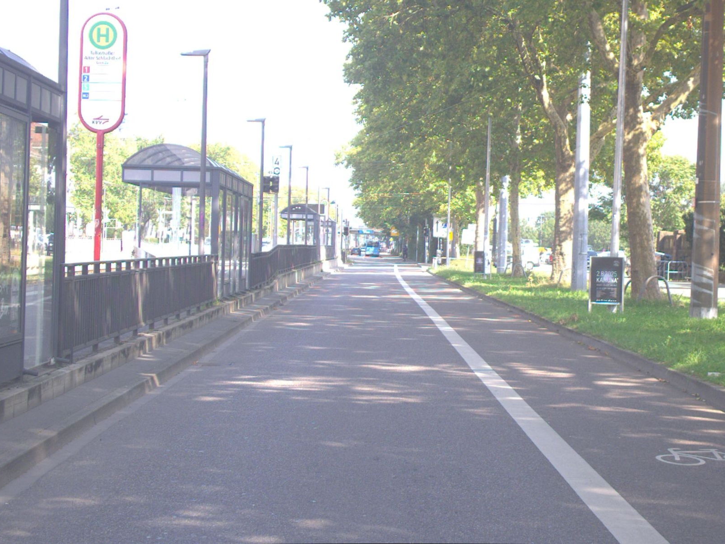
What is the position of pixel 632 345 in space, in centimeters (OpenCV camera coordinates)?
(367, 100, 2109)

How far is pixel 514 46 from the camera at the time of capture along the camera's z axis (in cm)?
4885

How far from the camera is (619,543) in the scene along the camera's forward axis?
7952 millimetres

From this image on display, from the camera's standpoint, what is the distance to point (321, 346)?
23.1 metres

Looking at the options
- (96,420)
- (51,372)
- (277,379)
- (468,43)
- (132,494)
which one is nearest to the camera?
(132,494)

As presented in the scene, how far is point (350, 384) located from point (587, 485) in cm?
729

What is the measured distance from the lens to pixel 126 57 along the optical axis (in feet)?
59.2

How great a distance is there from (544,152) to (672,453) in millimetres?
60308

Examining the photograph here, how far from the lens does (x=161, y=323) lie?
65.4 feet

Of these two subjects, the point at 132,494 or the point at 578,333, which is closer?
the point at 132,494

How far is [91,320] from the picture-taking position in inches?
606

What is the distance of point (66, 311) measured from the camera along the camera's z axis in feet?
46.4

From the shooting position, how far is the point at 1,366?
1159 centimetres

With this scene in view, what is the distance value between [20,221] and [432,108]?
55.3 m

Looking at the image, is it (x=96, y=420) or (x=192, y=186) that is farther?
(x=192, y=186)

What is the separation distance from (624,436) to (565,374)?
5.83m

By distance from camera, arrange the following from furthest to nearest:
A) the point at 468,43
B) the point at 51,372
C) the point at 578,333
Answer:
the point at 468,43 > the point at 578,333 > the point at 51,372

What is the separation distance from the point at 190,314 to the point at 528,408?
9710mm

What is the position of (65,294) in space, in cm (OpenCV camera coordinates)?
(-267, 20, 1399)

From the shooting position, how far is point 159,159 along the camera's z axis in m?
30.6

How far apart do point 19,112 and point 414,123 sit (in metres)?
55.3

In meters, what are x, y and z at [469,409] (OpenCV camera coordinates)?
(0.98, 1.25, 14.23)

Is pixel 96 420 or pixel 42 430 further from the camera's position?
pixel 96 420
